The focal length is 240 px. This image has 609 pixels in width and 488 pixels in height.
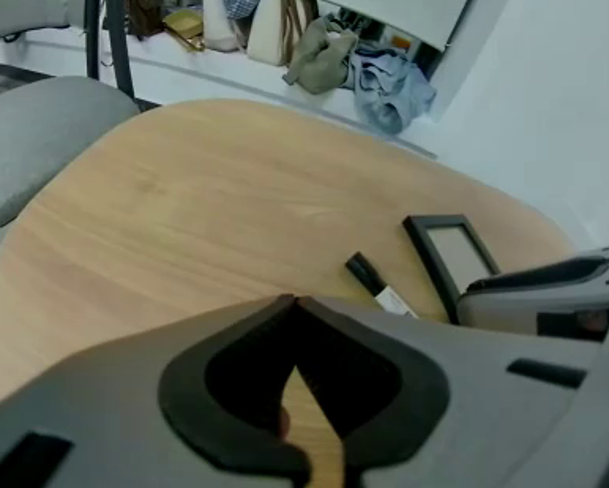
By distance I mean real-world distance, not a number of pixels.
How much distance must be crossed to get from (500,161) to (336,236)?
957 mm

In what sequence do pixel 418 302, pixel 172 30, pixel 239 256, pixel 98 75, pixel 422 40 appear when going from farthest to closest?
pixel 422 40 > pixel 172 30 > pixel 98 75 > pixel 418 302 > pixel 239 256

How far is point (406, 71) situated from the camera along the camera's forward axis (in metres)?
0.681

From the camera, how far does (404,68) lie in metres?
0.690

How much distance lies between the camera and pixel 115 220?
16.8 cm

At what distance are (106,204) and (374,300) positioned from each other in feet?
0.810

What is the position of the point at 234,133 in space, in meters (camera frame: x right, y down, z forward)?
(-0.091, -0.138, 0.272)

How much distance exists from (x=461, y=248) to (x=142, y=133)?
0.408 m

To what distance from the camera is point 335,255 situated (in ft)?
0.725

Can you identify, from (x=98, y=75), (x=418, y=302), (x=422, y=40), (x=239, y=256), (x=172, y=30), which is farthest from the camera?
(x=422, y=40)

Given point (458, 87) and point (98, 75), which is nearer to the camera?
point (98, 75)

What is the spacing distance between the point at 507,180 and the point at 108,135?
4.124 feet

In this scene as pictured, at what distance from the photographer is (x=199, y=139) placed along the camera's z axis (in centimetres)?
24.7

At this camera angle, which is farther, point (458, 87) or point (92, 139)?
point (458, 87)

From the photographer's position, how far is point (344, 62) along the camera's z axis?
0.575 meters

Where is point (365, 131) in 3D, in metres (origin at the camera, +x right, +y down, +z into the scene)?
(0.222, -0.391, 0.766)

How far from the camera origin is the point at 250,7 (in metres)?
0.468

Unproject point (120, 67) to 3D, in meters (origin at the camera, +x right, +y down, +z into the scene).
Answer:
(-0.303, -0.267, 0.251)

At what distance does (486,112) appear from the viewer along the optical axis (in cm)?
61.9

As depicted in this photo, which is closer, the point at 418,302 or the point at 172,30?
the point at 418,302

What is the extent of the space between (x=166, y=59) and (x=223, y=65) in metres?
0.236

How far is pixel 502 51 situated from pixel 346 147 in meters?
0.700

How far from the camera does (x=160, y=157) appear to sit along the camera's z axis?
216mm
